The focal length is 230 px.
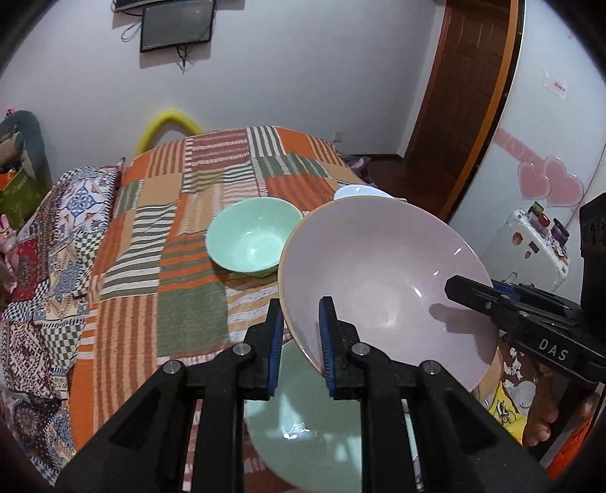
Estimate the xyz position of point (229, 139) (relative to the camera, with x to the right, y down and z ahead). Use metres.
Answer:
(-0.237, -0.335, 0.658)

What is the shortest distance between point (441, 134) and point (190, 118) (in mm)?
2013

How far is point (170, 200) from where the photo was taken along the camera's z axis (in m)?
0.50

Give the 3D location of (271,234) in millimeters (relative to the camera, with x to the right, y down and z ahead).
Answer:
(-53, -17, 378)

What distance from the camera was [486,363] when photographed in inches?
3.80

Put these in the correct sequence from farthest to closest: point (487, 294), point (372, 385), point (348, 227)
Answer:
1. point (348, 227)
2. point (487, 294)
3. point (372, 385)

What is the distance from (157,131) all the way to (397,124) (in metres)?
2.07

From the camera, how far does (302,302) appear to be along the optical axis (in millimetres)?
127

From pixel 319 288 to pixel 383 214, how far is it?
0.08 m

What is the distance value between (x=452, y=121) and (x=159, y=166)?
2.14m

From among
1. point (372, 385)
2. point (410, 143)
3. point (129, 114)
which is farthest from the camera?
point (410, 143)

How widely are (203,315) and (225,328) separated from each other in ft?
0.14

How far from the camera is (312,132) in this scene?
1631mm

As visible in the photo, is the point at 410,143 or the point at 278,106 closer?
the point at 278,106

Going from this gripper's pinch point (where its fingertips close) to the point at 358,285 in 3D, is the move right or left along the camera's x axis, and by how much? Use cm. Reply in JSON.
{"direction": "right", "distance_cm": 4.2}

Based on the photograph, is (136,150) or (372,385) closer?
(372,385)

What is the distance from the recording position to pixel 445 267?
0.549 feet

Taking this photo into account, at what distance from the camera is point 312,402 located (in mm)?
204

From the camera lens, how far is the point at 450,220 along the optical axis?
130.8 cm

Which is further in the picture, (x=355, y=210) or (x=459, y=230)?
(x=459, y=230)

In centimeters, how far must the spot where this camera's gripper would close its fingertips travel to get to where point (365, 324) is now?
5.5

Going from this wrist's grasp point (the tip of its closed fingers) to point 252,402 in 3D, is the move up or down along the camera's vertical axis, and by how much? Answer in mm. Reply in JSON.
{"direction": "down", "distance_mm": 119}

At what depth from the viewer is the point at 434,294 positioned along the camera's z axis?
16.7 cm

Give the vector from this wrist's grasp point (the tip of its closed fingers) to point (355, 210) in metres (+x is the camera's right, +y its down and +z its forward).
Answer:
(0.040, -0.061, 0.043)

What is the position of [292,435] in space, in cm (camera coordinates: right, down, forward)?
(-1.1, 18.5, 17.1)

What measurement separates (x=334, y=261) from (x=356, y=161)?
1.51 meters

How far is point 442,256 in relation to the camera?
6.72 inches
